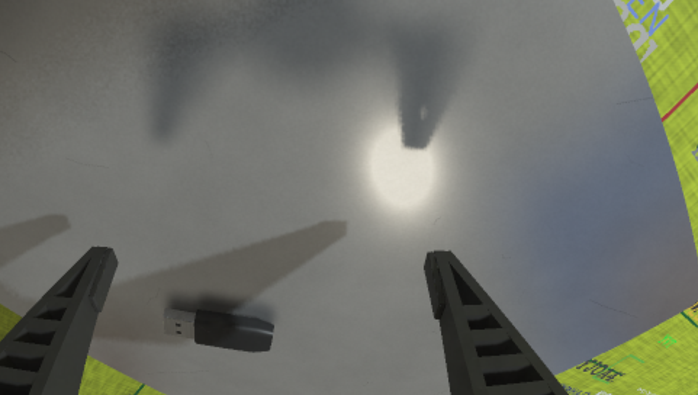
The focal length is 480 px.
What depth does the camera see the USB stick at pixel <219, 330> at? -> Roughly 162 mm
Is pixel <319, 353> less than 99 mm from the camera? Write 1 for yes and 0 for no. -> 0
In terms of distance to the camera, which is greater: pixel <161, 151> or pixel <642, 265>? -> Pixel <642, 265>
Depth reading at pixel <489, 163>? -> Roughly 125 mm
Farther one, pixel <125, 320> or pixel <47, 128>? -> Pixel <125, 320>
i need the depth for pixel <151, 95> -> Roughly 108 mm
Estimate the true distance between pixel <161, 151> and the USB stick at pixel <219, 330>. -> Roughly 73 mm
